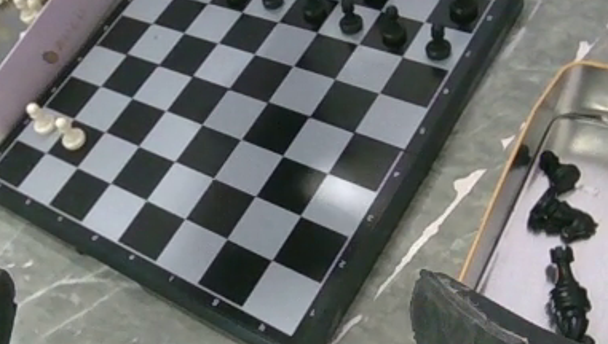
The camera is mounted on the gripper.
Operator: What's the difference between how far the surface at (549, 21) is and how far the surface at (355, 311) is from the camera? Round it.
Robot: Roughly 9cm.
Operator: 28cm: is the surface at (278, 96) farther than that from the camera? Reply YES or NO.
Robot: YES.
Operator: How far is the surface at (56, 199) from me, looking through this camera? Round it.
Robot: Roughly 44cm.
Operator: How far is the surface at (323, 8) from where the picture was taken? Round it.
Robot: Roughly 48cm.
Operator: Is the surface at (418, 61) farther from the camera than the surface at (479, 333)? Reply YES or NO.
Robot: YES.
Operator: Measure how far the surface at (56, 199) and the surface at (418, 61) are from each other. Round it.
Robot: Roughly 25cm.
